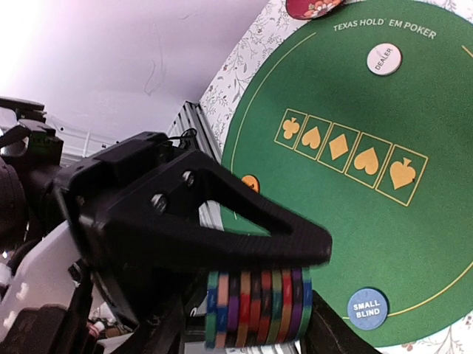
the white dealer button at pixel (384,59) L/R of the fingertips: Right
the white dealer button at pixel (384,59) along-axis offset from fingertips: 8.9 in
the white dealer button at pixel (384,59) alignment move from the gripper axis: Right 7.1 in and up 4.3 in
